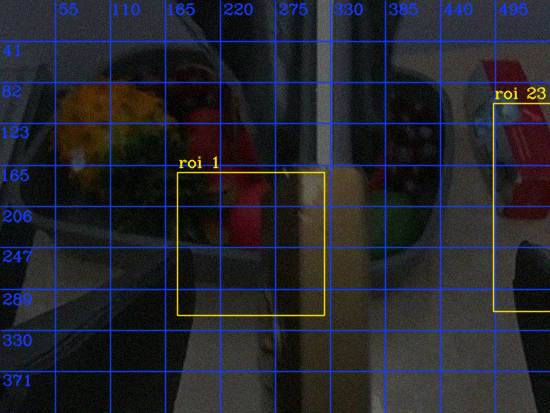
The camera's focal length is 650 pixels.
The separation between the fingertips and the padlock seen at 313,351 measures 3 inches.
